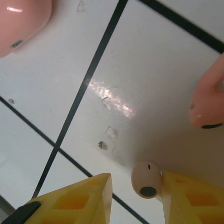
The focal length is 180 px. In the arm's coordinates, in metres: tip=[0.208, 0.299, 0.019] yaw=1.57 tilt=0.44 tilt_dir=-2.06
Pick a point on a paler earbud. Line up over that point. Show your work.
Paler earbud: pixel (146, 178)
Going straight down, the gripper lands at: (142, 172)
Offset right in the picture ≈ 0.007 m
Offset up in the picture ≈ 0.006 m, ignoring height (the point only appears below the landing spot because of the viewpoint)
Picture right, in the arm's axes = (cos(yaw), sin(yaw)) = (cos(1.57), sin(1.57)) = (0.001, 1.000)
Picture up, in the arm's axes = (-sin(yaw), cos(yaw)) = (-1.000, 0.001)
Move = offset right × picture right + offset up × picture up = 0.007 × (0.001, 1.000) + 0.006 × (-1.000, 0.001) = (-0.006, 0.007) m
Target = tip + move = (0.208, 0.299) + (-0.006, 0.007) = (0.202, 0.306) m
Length of the move = √((-0.006)² + 0.007²) = 0.009 m
Lined up before moving (within 0.02 m)? 0.009 < 0.02, so yes
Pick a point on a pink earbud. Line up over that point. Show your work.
Pink earbud: pixel (214, 109)
Going straight down, the gripper lands at: (142, 172)
Offset right in the picture ≈ 0.033 m
Offset up in the picture ≈ 0.041 m
Picture right, in the arm's axes = (cos(yaw), sin(yaw)) = (cos(1.57), sin(1.57)) = (0.001, 1.000)
Picture up, in the arm's axes = (-sin(yaw), cos(yaw)) = (-1.000, 0.001)
Move = offset right × picture right + offset up × picture up = 0.033 × (0.001, 1.000) + 0.041 × (-1.000, 0.001) = (-0.041, 0.033) m
Target = tip + move = (0.208, 0.299) + (-0.041, 0.033) = (0.167, 0.332) m
Length of the move = √((-0.041)² + 0.033²) = 0.053 m
Lined up before moving (within 0.02 m)? 0.053 ≥ 0.02, so no
